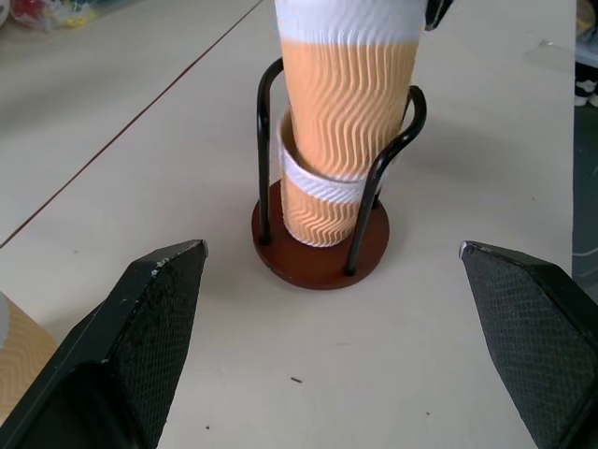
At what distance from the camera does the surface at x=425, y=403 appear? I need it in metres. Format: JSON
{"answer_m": 0.212}

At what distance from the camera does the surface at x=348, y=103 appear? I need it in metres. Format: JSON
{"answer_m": 0.157}

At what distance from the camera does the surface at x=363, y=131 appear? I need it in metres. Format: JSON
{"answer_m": 0.168}

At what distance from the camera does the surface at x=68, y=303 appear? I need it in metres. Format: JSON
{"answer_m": 0.230}

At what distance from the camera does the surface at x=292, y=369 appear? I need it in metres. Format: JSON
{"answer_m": 0.218}

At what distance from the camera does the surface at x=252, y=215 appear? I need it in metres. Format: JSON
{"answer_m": 0.270}

